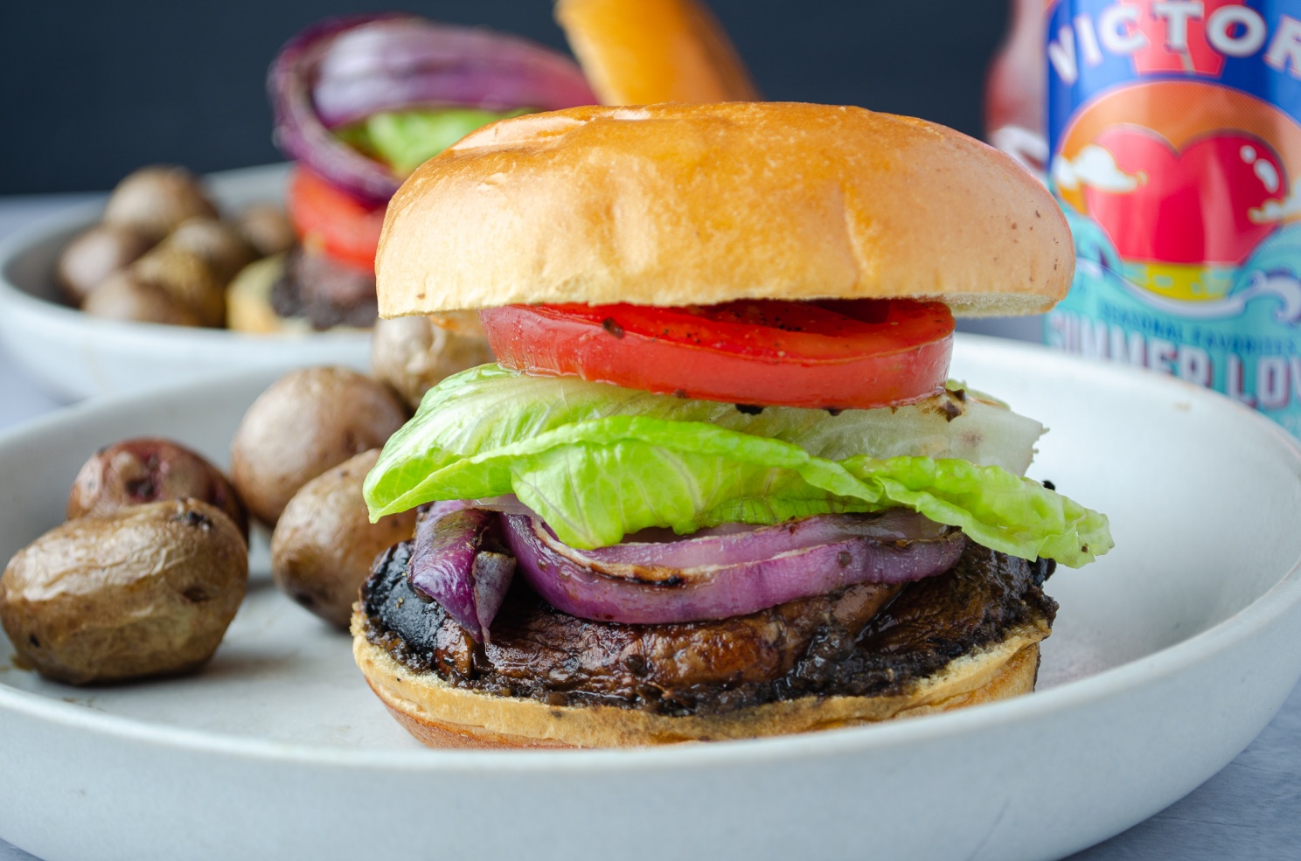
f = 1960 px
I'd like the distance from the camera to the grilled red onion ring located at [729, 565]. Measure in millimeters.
about 289 mm
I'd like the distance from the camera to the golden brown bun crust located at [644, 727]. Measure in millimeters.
about 284 mm
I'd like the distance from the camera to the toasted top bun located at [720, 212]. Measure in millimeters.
about 278 mm
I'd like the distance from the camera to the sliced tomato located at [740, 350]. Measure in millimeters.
about 287 mm
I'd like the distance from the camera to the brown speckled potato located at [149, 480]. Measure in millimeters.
about 377 mm
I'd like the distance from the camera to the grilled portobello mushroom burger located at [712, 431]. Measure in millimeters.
about 287 mm
